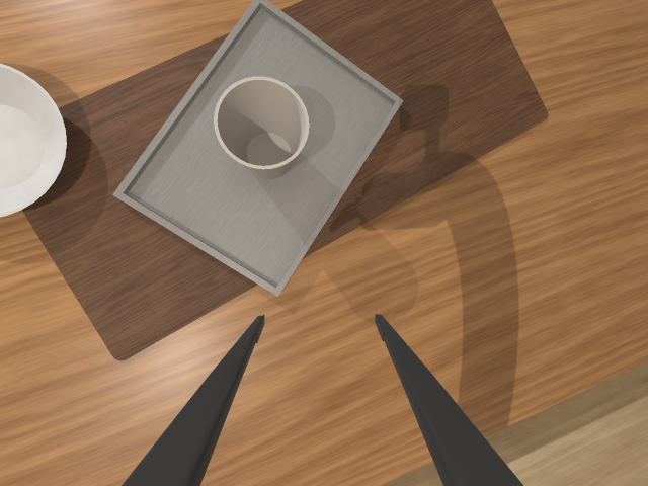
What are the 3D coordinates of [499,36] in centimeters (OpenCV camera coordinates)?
(23.3, -27.3, 36.1)

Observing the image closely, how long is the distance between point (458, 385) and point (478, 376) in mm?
30

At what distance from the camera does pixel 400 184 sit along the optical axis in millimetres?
340

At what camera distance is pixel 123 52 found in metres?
0.304

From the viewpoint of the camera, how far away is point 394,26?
0.343 m

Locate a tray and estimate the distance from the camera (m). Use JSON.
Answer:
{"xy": [237, 198], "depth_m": 0.312}

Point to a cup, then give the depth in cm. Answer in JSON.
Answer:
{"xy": [261, 125], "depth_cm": 29.8}

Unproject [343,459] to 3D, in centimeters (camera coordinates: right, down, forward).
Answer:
(2.4, 26.0, 32.8)

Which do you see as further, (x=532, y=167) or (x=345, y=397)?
(x=532, y=167)

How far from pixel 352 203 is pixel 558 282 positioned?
0.993 ft

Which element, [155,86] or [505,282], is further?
[505,282]

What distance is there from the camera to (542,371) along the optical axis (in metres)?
0.364

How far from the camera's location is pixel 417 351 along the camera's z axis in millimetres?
343

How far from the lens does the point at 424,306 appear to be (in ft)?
1.131

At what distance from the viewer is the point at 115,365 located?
298 millimetres

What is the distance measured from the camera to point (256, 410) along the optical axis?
0.316 m

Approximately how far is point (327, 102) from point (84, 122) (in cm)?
26.8

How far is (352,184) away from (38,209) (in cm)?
34.1
